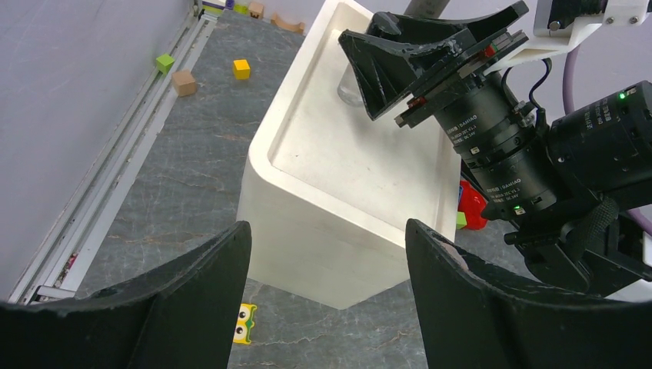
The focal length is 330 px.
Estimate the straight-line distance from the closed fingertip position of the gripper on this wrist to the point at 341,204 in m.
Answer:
0.114

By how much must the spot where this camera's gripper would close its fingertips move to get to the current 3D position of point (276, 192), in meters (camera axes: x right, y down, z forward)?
(-0.039, -0.013, 0.101)

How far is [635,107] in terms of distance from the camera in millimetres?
186

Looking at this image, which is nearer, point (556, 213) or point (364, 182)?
point (556, 213)

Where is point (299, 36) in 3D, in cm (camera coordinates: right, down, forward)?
(-7.2, -33.7, 75.0)

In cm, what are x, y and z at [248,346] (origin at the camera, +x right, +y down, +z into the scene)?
(-10.7, 20.9, 43.0)

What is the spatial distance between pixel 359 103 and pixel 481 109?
0.141 m

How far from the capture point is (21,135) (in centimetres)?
36.4

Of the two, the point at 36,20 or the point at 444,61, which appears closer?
the point at 444,61

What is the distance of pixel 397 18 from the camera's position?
29.5cm

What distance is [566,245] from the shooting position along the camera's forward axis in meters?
0.239

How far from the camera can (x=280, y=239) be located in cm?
32.3

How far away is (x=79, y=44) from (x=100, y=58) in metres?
0.051

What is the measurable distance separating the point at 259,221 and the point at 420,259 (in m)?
0.206

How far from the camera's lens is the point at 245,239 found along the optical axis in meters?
0.137

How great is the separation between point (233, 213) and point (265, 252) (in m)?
0.166

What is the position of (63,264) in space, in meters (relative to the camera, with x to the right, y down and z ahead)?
(-0.345, 0.102, 0.423)

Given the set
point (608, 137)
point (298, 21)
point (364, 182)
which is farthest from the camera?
point (298, 21)

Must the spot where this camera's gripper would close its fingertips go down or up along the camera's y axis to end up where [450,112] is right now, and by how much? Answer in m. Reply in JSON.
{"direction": "up", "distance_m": 0.073}

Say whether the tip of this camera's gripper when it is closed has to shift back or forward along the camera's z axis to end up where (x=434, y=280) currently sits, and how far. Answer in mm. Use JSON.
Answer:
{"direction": "back", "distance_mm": 42}

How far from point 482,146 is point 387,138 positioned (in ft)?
0.377

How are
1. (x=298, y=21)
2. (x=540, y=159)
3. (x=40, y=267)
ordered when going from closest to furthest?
(x=540, y=159), (x=40, y=267), (x=298, y=21)

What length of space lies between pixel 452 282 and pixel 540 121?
201 millimetres

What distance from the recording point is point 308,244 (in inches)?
12.44

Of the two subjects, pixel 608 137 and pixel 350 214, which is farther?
pixel 350 214

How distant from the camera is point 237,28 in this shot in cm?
70.2

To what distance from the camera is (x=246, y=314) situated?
1.422ft
